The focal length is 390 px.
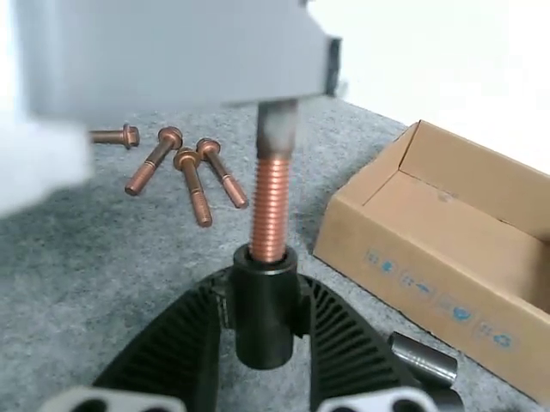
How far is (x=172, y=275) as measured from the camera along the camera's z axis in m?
0.23

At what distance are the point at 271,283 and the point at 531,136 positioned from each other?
0.38 meters

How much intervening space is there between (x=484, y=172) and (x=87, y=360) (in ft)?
1.01

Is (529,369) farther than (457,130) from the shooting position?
No

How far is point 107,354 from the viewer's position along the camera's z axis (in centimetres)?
19.0

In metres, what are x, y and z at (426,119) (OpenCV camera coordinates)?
(0.155, -0.095, 0.424)

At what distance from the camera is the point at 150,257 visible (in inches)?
9.36

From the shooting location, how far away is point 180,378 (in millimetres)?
81

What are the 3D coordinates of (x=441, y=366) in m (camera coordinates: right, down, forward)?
(0.079, 0.081, 0.197)

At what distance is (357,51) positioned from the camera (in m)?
0.42

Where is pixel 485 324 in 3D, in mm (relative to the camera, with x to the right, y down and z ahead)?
(104, 61, 200)

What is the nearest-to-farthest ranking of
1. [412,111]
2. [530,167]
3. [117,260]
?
[117,260] < [530,167] < [412,111]

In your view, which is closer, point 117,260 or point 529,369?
point 529,369

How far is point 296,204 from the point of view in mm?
298

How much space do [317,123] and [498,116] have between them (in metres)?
0.18

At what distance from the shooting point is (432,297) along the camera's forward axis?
0.22 metres

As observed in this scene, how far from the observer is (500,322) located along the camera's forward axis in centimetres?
19.4

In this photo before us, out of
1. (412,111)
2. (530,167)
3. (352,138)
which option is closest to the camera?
(530,167)

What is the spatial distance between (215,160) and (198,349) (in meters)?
0.23

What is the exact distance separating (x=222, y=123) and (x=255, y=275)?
0.29 m

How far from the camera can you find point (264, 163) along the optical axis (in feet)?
0.35

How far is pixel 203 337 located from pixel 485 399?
18.0 centimetres

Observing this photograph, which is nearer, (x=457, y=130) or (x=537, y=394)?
(x=537, y=394)
